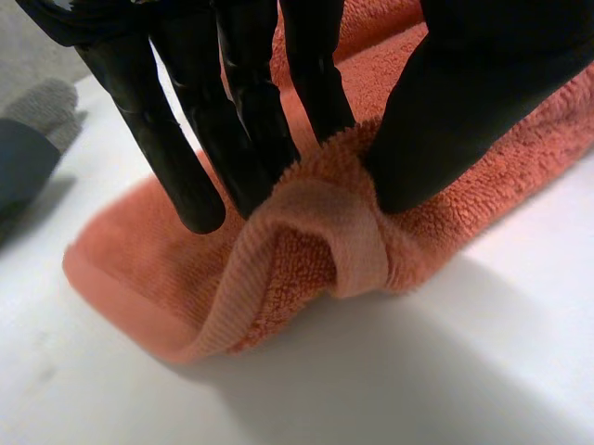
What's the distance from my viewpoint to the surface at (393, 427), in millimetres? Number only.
111
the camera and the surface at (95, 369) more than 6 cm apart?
Yes.
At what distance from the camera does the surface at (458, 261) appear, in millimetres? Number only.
142
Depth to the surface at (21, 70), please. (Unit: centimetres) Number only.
55.4
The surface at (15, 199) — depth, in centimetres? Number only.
23.7
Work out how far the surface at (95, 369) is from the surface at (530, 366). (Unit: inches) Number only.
6.1
